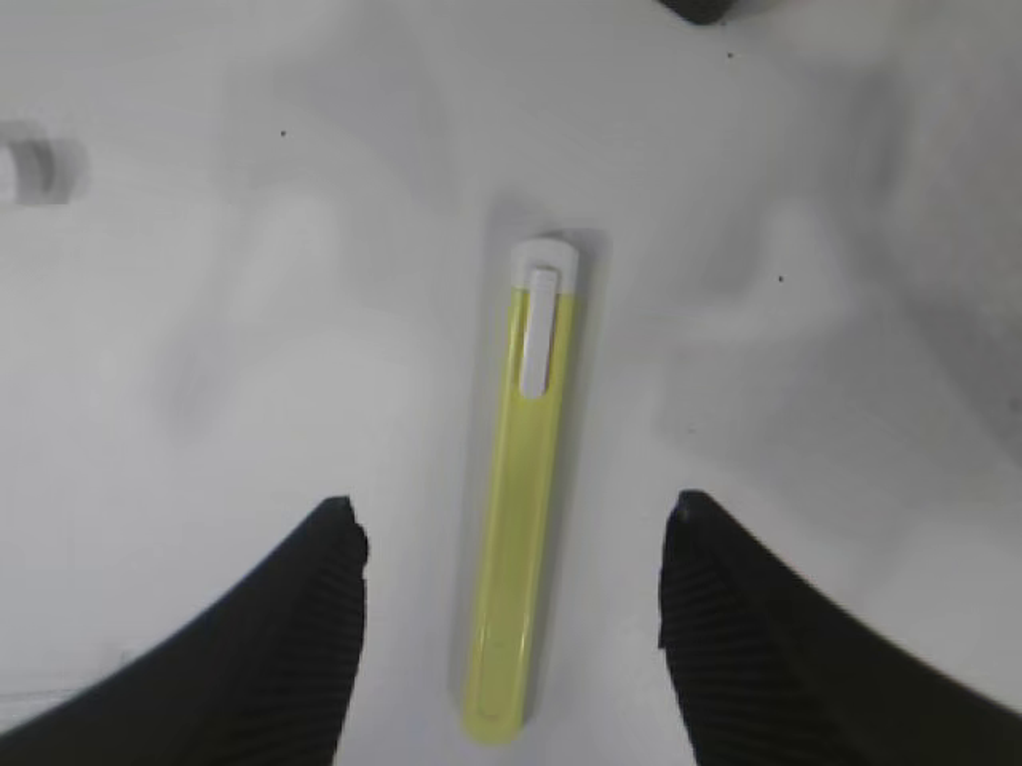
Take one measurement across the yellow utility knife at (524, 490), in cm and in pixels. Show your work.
Physical span: about 1.5 cm
Endpoints: (489, 487), (551, 494)
Apparent span = sqrt((551 - 489)^2 + (494 - 487)^2) = 62 px
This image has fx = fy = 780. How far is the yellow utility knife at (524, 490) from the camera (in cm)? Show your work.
Distance = focal length * physical span / apparent span = 780 * 1.5 / 62 = 18.9 cm
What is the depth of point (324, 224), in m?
0.189
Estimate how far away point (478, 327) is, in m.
0.191
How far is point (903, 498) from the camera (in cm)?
19.2
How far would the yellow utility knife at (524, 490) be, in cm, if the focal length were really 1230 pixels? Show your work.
Distance = focal length * physical span / apparent span = 1230 * 1.5 / 62 = 29.8 cm
